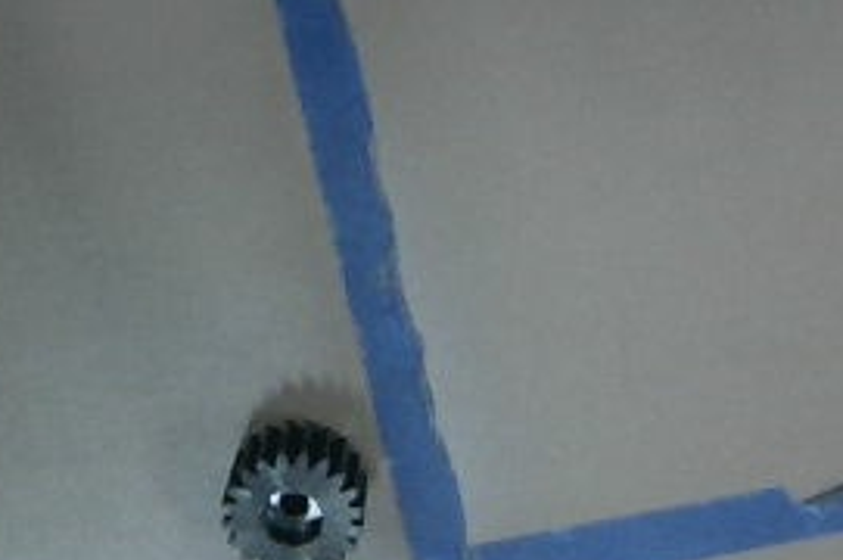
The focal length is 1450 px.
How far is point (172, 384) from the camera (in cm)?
22.5
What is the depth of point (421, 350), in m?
0.222
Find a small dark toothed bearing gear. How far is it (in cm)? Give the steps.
Location: (293, 508)
Opposite edges: (225, 499), (365, 499)
Apparent size = 365 - 225 = 140 px
Actual size: about 2.2 cm
Distance from the camera = focal length * actual size / apparent size = 1450 * 2.2 / 140 = 22.8 cm
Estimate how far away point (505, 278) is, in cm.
21.9
